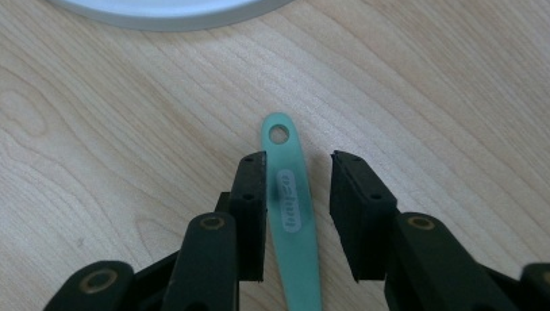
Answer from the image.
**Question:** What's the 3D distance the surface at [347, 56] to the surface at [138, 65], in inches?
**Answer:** 3in

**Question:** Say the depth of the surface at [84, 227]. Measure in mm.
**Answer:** 122mm

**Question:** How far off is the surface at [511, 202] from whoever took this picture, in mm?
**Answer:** 122mm

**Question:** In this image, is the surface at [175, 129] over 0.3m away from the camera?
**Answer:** no

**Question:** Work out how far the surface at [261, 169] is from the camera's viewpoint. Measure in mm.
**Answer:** 85mm

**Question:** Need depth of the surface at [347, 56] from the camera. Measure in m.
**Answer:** 0.12m

